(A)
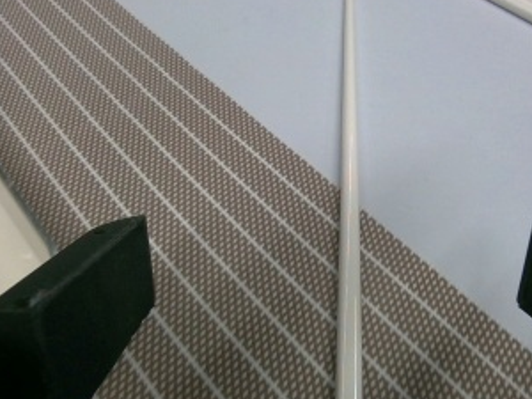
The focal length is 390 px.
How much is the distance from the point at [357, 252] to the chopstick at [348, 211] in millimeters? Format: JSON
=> {"answer_mm": 16}
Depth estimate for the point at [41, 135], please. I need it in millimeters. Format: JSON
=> {"answer_mm": 165}
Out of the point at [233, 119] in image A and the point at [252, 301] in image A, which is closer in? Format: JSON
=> {"answer": "point at [252, 301] in image A"}
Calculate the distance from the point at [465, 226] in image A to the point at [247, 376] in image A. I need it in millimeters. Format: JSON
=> {"answer_mm": 92}
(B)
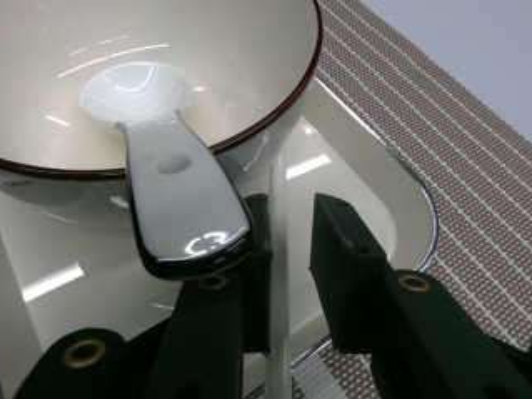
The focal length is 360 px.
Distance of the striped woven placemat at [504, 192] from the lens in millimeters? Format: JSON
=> {"answer_mm": 167}
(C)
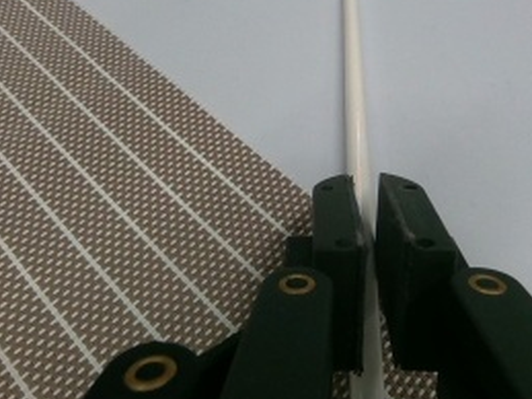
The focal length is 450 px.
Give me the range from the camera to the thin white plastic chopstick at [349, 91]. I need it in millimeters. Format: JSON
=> {"answer_mm": 140}
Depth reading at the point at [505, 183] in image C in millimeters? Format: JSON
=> {"answer_mm": 118}
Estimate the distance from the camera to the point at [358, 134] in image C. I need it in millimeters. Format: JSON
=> {"answer_mm": 131}
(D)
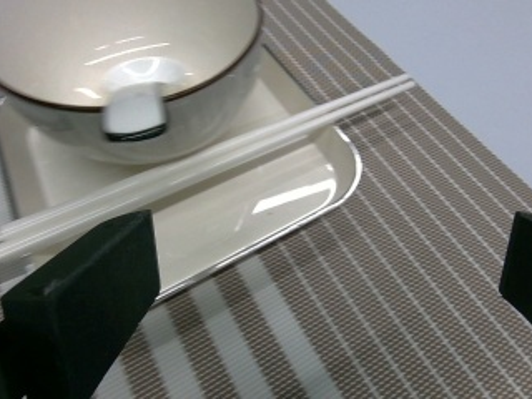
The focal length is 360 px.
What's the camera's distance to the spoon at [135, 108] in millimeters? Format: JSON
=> {"answer_mm": 108}
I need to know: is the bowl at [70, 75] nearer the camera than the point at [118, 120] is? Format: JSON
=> {"answer": false}
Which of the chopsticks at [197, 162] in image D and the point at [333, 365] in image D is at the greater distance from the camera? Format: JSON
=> {"answer": "chopsticks at [197, 162] in image D"}
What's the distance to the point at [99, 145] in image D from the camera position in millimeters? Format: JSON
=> {"answer_mm": 143}
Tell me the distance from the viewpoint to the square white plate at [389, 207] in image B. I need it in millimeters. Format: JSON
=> {"answer_mm": 151}
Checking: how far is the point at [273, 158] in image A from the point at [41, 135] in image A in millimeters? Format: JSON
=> {"answer_mm": 95}
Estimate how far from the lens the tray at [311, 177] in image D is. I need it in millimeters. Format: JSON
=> {"answer_mm": 191}
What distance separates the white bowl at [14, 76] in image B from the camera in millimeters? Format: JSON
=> {"answer_mm": 119}
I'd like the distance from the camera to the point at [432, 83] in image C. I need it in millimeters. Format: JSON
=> {"answer_mm": 139}
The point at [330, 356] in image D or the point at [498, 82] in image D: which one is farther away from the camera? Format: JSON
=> {"answer": "point at [498, 82] in image D"}
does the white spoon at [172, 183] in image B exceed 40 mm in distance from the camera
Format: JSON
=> {"answer": true}
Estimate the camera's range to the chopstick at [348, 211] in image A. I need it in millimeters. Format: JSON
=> {"answer_mm": 138}
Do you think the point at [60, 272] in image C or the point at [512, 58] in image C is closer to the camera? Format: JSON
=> {"answer": "point at [60, 272] in image C"}
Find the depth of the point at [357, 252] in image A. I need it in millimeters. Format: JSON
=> {"answer_mm": 130}
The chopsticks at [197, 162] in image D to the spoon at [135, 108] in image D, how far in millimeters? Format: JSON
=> {"answer_mm": 64}
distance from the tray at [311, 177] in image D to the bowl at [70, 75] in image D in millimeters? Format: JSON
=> {"answer_mm": 130}
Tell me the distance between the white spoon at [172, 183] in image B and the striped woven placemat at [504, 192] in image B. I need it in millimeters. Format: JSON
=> {"answer_mm": 164}
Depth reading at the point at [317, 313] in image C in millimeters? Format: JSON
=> {"answer_mm": 63}
